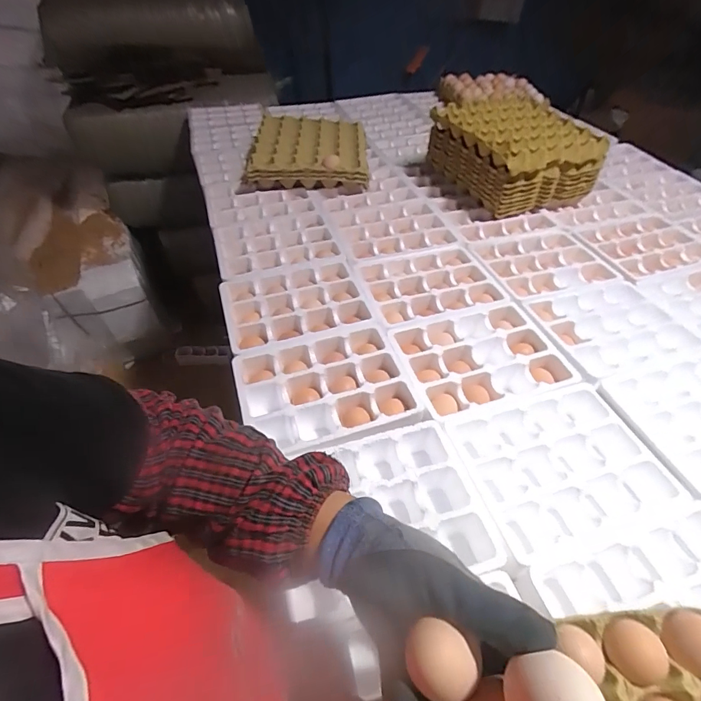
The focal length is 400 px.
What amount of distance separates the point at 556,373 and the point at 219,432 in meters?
0.509

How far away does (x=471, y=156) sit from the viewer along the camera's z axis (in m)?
0.939

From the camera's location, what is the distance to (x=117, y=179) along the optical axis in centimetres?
174.7

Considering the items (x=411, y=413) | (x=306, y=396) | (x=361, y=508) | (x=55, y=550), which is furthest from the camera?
(x=306, y=396)

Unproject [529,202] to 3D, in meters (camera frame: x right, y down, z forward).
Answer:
(0.419, -0.346, 0.928)

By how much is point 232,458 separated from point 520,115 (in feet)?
3.632

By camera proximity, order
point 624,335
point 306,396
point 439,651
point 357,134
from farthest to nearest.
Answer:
point 357,134 > point 624,335 > point 306,396 > point 439,651

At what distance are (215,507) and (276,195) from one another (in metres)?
0.868

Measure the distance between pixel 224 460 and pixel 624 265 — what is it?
891mm

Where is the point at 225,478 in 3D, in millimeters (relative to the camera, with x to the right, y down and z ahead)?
(-100, 102, 317)

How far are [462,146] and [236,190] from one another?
571 mm

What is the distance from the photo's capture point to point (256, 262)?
0.790 metres

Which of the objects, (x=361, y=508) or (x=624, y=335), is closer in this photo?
(x=361, y=508)

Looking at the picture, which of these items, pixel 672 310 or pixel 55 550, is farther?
pixel 672 310

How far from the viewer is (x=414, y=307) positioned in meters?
0.723

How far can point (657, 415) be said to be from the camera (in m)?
0.551

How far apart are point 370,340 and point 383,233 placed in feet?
1.134

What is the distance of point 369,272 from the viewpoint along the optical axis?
0.776 metres

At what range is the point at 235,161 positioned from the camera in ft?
3.611

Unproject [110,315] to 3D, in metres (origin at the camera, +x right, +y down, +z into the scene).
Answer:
(-1.006, -0.144, 1.661)

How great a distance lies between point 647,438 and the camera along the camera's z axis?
531mm

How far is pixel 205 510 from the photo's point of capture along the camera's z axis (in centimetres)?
31.2

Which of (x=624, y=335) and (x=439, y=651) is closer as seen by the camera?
(x=439, y=651)
